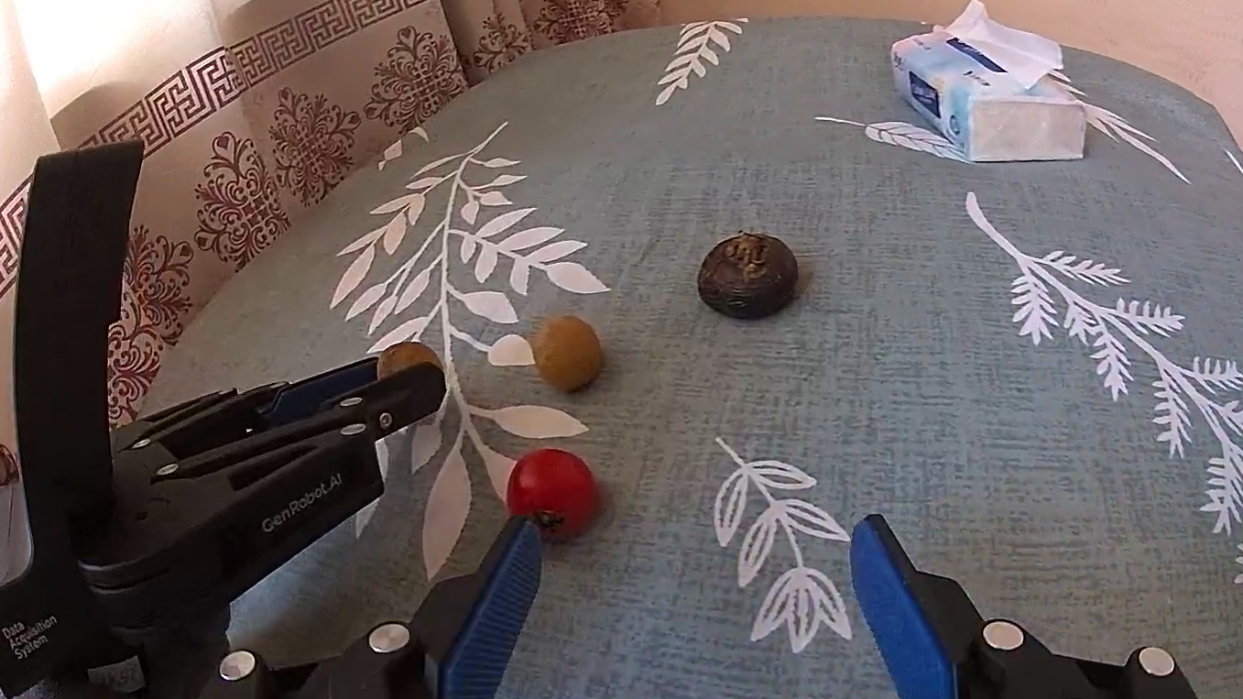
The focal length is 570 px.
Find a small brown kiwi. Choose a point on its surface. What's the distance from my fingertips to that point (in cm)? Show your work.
Where the fingertips would meet: pixel (695, 538), depth ≈ 12.9 cm
Small brown kiwi: pixel (567, 346), depth ≈ 20.3 cm
Forward = object depth - fingertip depth = 20.3 - 12.9 = 7.4 cm
Right of the fingertips ≈ -4.6 cm
Down from the fingertips ≈ -5.0 cm
Distance = √(forward² + right² + down²) = √(7.4² + (-4.6)² + (-5.0)²) = 10.0 cm
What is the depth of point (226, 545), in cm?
8.4
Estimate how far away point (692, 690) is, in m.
0.134
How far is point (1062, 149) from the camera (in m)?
0.272
